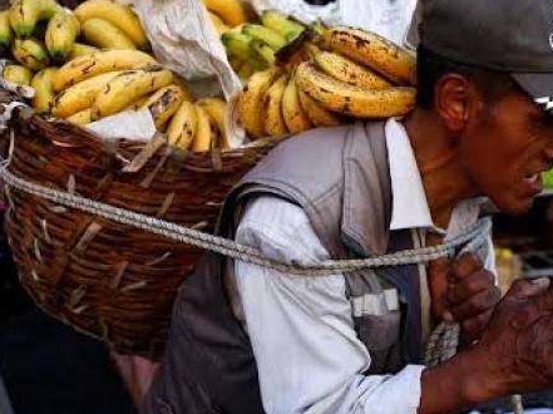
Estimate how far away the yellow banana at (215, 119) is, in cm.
163.1
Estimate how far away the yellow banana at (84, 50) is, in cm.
168.0
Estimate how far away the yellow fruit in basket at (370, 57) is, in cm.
139.4
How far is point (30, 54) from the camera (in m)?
1.661
